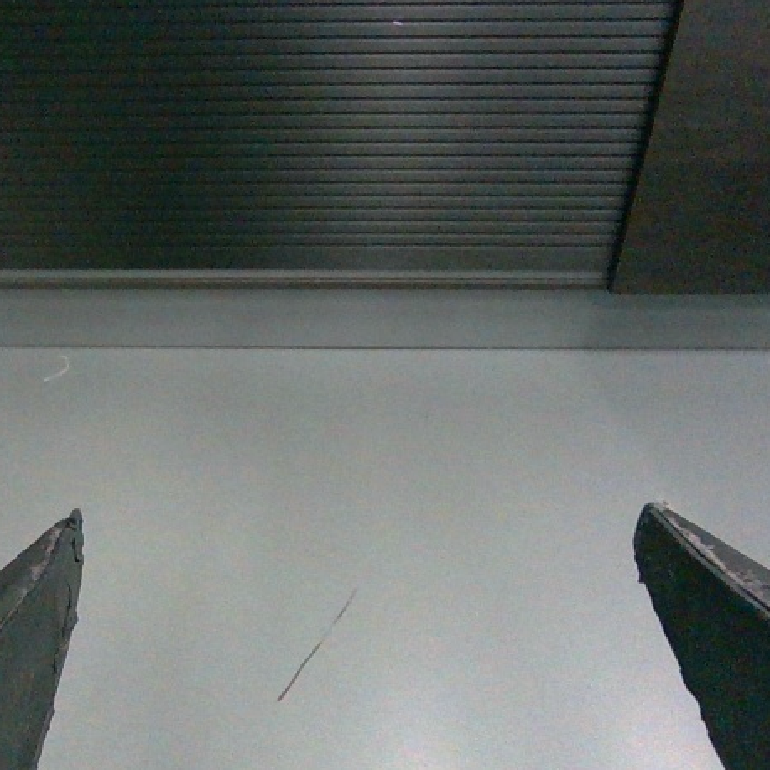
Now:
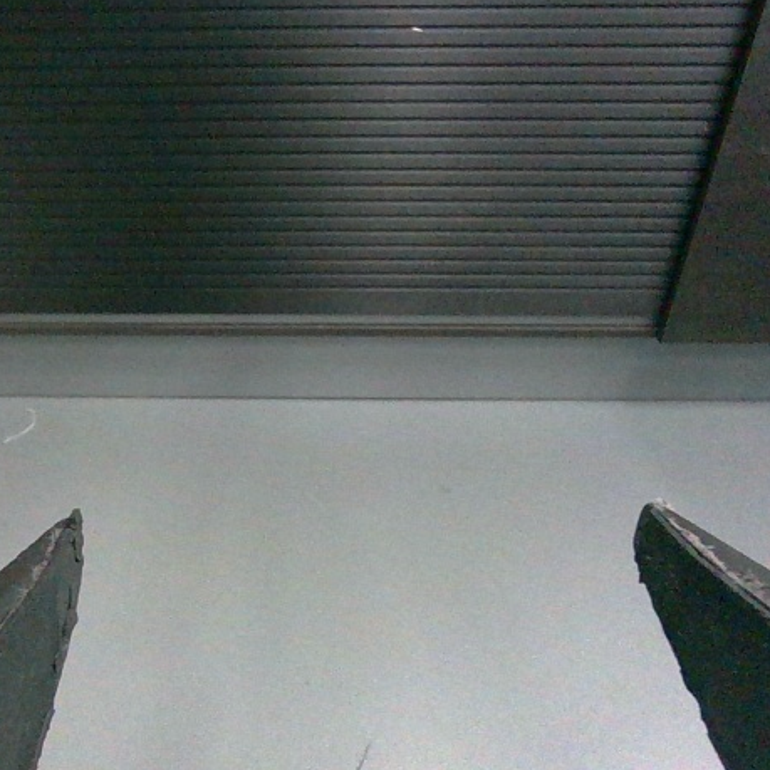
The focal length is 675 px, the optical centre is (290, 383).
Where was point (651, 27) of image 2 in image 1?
[593, 20]
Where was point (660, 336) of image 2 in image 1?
[610, 288]
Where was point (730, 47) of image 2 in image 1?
[659, 38]
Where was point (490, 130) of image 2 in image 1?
[460, 107]
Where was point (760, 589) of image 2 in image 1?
on the gripper
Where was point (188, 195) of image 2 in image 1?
[203, 164]
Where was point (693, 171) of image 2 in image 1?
[632, 143]
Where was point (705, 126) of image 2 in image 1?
[641, 104]
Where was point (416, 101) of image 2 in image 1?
[397, 83]
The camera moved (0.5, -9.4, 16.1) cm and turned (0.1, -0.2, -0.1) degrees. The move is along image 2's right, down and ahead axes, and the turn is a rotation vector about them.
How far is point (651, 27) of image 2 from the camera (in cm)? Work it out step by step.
Match in image 1: (593, 20)
Lens distortion: small
Corrected for the turn = (593, 20) rotated by (-0.1, 0.2, 0.1) degrees = (596, 21)
Disparity in x = 596 - 651 = -55 px
Pixels from centre = 596 - 290 = 306 px
Depth = (focal length * move right - pixels from centre * move ahead) / disparity = (675 * 0.5 - 306 * 16.1) / (-55) = (337.5 - 4926.6) / (-55) = -4589.1 / (-55) = 83.4 cm
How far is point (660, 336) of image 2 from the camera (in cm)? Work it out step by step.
Match in image 1: (610, 288)
Lens distortion: small
Corrected for the turn = (610, 288) rotated by (-0.1, 0.2, 0.1) degrees = (613, 290)
Disparity in x = 613 - 660 = -47 px
Pixels from centre = 613 - 290 = 323 px
Depth = (focal length * move right - pixels from centre * move ahead) / disparity = (675 * 0.5 - 323 * 16.1) / (-47) = (337.5 - 5200.3) / (-47) = -4862.8 / (-47) = 103.5 cm
